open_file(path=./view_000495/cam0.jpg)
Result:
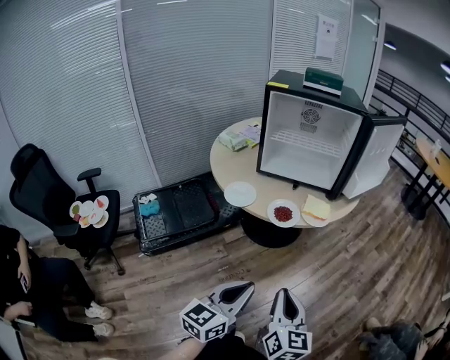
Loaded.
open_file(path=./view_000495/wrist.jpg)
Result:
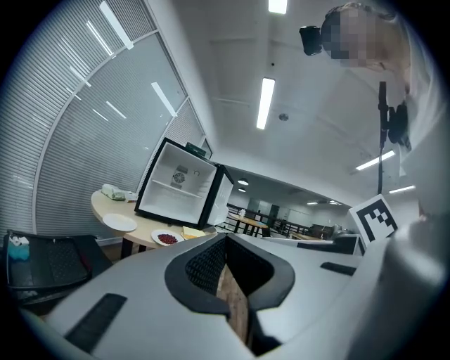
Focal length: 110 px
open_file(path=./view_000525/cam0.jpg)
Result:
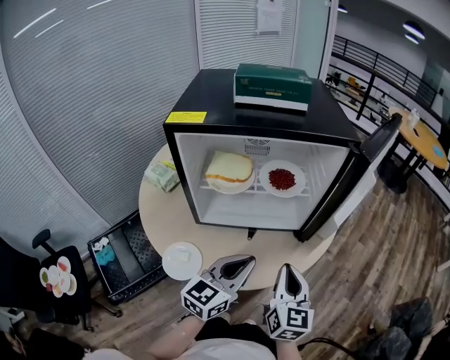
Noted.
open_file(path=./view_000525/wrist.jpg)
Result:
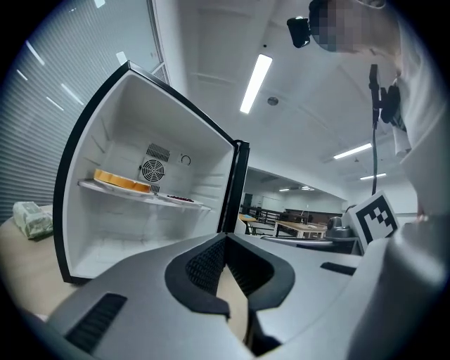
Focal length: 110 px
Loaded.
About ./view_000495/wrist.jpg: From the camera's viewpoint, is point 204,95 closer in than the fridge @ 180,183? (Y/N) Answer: N.
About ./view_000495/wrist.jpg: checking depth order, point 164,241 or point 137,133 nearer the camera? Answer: Point 164,241.
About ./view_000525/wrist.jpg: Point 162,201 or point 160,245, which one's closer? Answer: Point 162,201.
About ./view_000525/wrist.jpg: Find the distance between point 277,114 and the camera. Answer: 2.47 m.
